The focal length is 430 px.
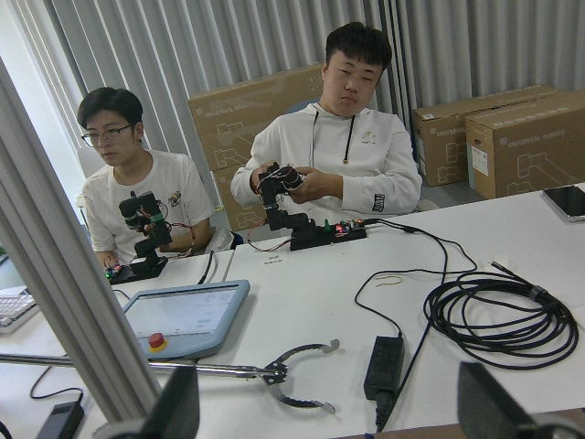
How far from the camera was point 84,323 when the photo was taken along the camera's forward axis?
404 mm

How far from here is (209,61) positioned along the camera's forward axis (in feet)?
10.056

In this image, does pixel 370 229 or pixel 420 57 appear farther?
pixel 420 57

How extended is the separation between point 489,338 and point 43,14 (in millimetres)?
3483

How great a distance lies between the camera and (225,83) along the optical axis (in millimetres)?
3108

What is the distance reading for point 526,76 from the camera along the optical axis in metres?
3.040

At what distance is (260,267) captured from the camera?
3.416 feet

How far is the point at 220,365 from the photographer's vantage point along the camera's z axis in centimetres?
71.7

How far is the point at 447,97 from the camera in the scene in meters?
3.115

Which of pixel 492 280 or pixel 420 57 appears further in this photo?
pixel 420 57

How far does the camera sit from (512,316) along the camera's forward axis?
0.703 meters

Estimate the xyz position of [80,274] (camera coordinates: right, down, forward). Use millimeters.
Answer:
(-193, 50, 383)

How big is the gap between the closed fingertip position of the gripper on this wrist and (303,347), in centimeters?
59.9

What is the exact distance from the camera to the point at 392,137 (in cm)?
141.0

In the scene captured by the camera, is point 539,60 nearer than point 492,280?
No

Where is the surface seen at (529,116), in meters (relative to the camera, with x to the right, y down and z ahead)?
(1.326, -0.581, 2.392)

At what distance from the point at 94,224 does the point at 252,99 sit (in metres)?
1.551

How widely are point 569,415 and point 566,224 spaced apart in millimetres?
575

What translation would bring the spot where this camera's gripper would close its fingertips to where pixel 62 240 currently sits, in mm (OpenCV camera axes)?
(-213, -40, 208)

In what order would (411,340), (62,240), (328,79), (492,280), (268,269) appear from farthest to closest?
(328,79) > (268,269) > (492,280) > (411,340) > (62,240)

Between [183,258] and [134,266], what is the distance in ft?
0.448

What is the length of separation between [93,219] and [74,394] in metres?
0.800

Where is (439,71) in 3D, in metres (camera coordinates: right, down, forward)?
(1.041, -1.063, 3.056)

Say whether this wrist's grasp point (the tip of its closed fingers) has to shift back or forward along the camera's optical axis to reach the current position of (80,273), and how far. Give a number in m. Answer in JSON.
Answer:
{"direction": "forward", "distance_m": 0.222}

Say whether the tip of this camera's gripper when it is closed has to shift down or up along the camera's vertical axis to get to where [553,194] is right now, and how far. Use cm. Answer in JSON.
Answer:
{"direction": "up", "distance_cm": 11.8}

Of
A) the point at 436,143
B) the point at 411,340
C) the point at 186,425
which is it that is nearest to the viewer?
the point at 186,425

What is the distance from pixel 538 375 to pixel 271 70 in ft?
9.302
